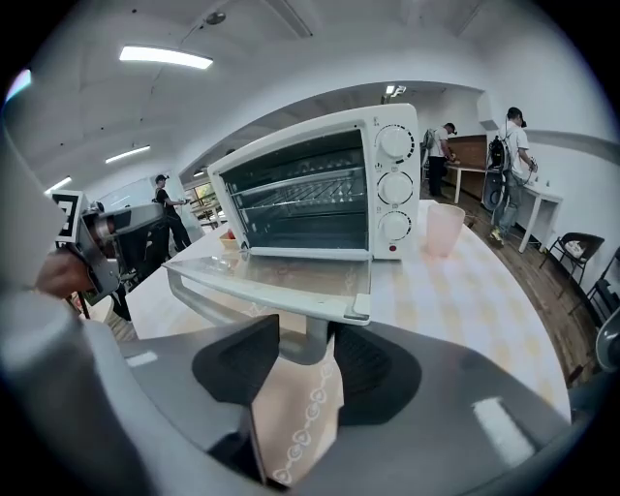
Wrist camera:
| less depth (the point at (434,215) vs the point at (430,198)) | The point at (434,215). |
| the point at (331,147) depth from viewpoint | 0.219 meters. |
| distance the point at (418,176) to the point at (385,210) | 0.071 meters. |
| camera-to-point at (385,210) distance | 0.212 meters. |
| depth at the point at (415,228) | 0.211 meters. |
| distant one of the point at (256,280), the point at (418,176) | The point at (256,280). |
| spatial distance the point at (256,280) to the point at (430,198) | 3.816 meters. |
